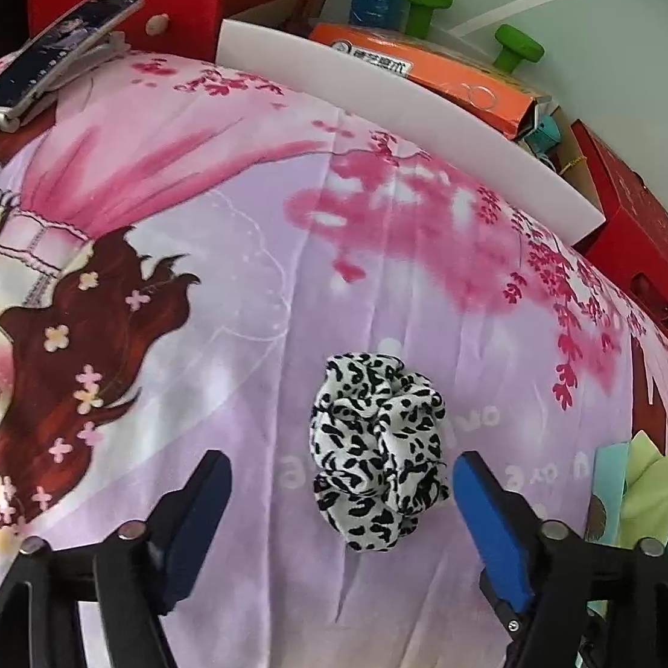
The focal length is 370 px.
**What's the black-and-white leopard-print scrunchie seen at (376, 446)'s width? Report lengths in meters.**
0.051 meters

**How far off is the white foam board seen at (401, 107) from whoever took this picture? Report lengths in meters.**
0.260 meters

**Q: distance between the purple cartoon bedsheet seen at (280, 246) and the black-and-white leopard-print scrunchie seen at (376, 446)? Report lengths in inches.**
4.5 inches

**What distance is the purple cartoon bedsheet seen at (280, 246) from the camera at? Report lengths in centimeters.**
18.6 centimeters

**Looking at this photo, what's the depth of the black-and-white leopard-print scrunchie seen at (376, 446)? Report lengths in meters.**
0.137 meters

